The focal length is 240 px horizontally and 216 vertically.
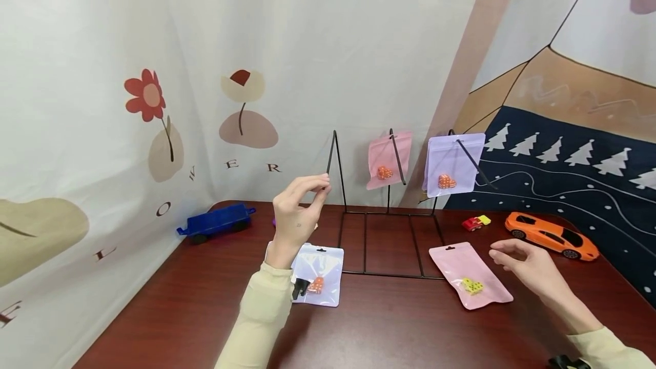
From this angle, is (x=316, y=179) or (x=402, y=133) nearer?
(x=316, y=179)

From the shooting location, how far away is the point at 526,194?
62.8cm

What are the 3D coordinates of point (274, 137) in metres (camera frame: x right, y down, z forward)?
(-0.153, -0.126, 0.587)

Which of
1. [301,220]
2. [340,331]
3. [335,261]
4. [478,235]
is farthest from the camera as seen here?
[478,235]

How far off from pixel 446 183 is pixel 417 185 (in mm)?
140

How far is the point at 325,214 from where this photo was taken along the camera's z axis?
68.8 centimetres

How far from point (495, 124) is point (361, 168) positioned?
31.3 cm

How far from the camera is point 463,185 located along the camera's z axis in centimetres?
51.7

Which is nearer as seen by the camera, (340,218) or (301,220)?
(301,220)

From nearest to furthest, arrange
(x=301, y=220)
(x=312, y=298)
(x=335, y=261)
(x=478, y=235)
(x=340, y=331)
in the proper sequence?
(x=301, y=220) → (x=340, y=331) → (x=312, y=298) → (x=335, y=261) → (x=478, y=235)

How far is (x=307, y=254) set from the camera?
558mm

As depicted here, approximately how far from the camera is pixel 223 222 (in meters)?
0.63

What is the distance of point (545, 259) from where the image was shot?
38.6 centimetres

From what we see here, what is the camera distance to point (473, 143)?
1.510 ft

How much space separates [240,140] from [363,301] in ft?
1.63

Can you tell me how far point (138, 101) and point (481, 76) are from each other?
0.61m

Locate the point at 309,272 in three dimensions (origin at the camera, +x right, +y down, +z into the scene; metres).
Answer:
(-0.060, 0.208, 0.514)

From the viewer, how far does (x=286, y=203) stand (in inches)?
13.04

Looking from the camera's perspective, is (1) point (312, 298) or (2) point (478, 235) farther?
(2) point (478, 235)

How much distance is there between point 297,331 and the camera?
436 mm

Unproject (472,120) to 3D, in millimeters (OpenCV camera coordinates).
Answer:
(292, -153, 521)

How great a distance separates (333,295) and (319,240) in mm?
156

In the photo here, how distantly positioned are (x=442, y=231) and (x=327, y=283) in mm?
331
